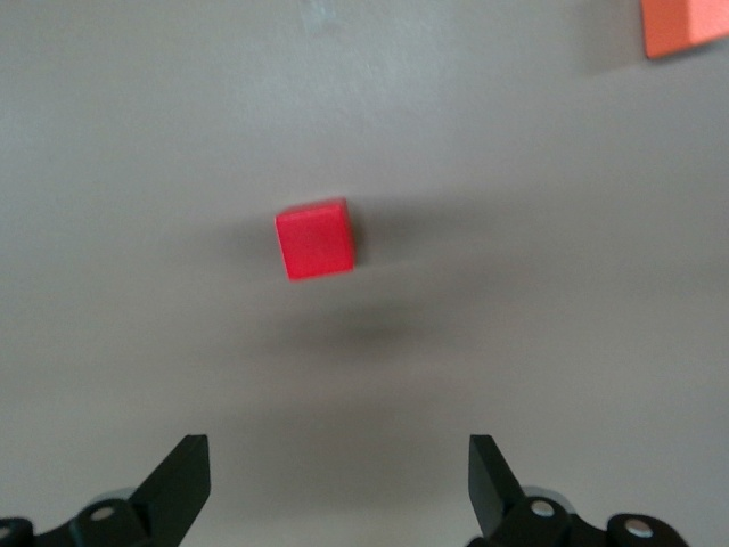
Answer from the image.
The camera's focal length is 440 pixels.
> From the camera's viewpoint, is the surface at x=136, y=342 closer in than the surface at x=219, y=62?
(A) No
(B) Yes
A
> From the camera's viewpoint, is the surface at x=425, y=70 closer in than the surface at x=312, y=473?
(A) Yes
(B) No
A
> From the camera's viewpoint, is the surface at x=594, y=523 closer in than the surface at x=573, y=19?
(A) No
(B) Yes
A
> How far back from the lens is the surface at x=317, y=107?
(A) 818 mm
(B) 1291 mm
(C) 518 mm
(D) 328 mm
D
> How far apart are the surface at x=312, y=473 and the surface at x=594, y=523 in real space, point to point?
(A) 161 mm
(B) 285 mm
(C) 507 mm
B
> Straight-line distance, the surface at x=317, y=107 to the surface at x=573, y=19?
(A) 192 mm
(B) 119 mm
A
